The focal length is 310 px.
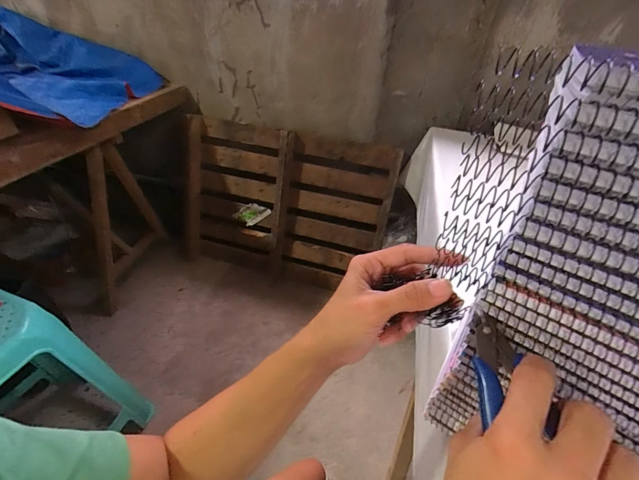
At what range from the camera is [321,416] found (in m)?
1.094

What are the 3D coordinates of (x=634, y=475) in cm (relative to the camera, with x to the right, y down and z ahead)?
(14.7, 10.9, 14.4)

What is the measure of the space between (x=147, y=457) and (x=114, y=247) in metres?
1.439

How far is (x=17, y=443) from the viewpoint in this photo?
197 mm

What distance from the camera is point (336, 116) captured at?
1249mm

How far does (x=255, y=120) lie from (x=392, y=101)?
1.874 ft

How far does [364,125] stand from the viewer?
1273 mm

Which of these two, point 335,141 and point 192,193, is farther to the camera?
point 192,193

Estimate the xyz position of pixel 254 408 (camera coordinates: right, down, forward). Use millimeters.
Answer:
(-55, 142, 262)

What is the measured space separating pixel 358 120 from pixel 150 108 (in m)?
0.794

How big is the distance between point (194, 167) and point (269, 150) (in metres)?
0.390

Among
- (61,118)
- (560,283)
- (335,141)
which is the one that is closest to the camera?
(560,283)

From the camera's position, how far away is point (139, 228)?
157.5 centimetres

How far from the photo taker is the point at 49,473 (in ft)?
0.651

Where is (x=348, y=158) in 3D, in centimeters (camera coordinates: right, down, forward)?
(12.0, -33.6, 126.8)

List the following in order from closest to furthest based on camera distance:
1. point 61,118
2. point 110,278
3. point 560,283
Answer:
point 560,283, point 61,118, point 110,278

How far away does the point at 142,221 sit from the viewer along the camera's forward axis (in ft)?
5.076

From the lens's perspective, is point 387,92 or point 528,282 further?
point 387,92

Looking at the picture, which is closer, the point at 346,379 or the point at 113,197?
the point at 346,379

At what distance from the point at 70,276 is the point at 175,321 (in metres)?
0.531

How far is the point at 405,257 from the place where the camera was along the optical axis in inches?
9.47

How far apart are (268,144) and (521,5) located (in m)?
0.971

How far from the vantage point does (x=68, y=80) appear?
3.773 feet
